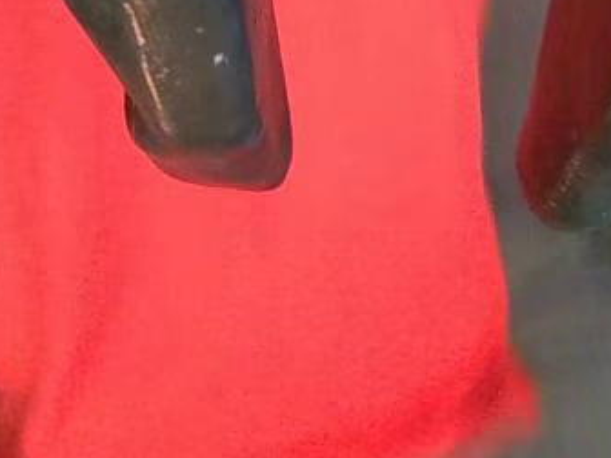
Can you tell how far the surface at (360, 371) is from the camera? (in inches) Roughly is fine. Leave out the unit.
19
Can you tell how far the surface at (484, 315) is from the camera? (in inches) Roughly is fine. Leave out the unit.
20
Can you tell how far the surface at (437, 420) is from the camera? (in inches) Roughly is fine. Leave out the unit.
19
Can you tell how far the surface at (262, 106) is from the camera? (in inches) Roughly is fine. Leave out the unit.
3
Can you tell how far the surface at (215, 28) is from the camera? (in inches) Roughly is fine. Leave out the unit.
2
